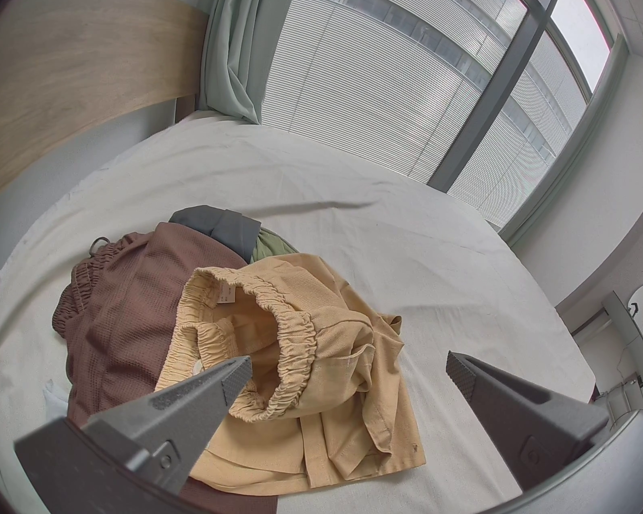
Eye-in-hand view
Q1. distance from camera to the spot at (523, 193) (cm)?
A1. about 130.8 cm

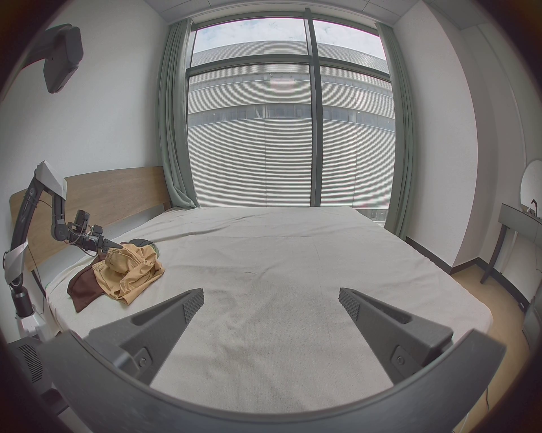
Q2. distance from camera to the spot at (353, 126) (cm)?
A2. about 123.6 cm

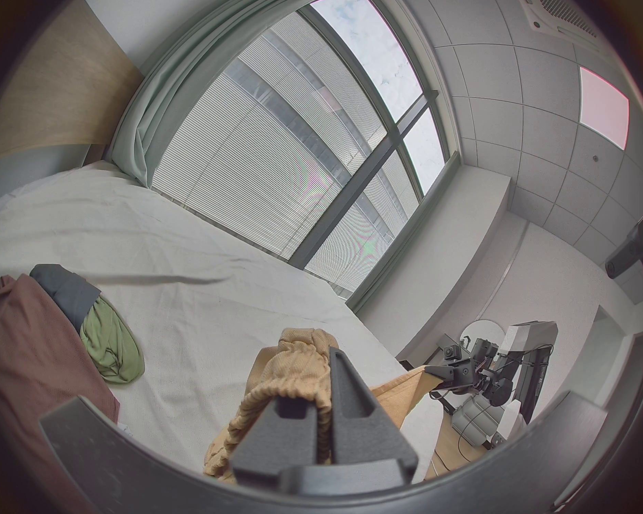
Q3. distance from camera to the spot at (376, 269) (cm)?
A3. about 210.7 cm

